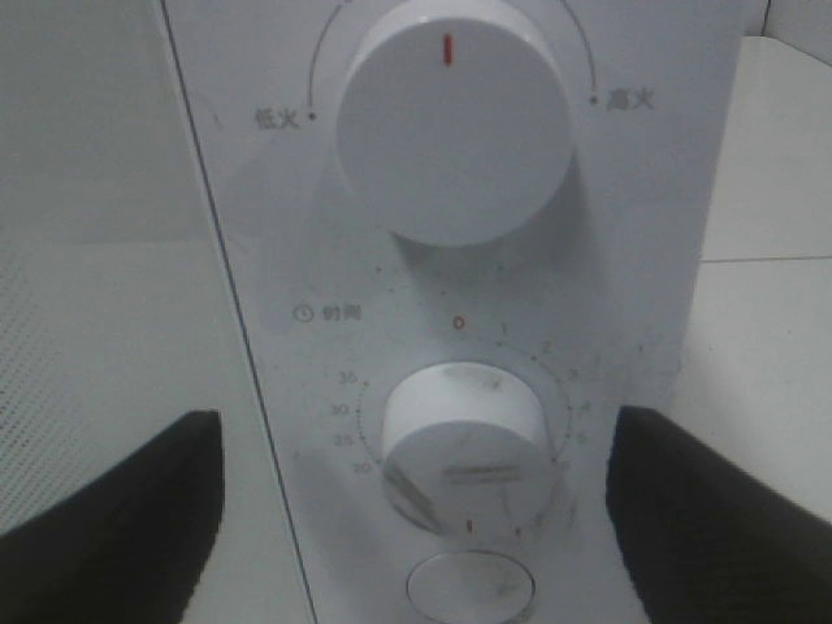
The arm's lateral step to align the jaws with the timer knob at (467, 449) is 1.0 cm right.
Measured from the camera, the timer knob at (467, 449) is 13.1 cm away.
